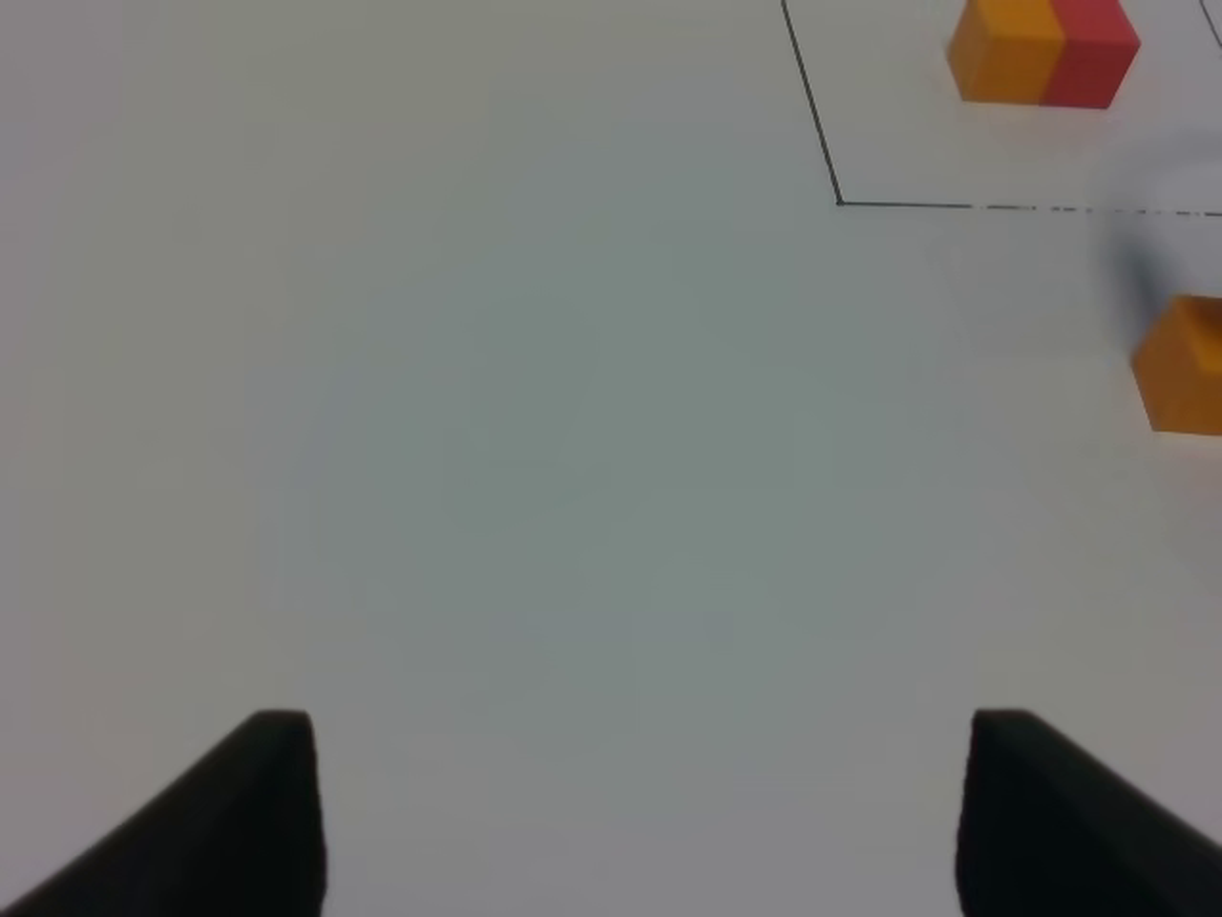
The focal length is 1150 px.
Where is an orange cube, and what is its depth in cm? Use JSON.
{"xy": [1007, 42], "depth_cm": 56.7}
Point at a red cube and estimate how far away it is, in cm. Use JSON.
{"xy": [1100, 37], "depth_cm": 57.2}
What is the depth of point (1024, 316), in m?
0.498
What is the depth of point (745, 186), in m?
0.530
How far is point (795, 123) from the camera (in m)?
0.561
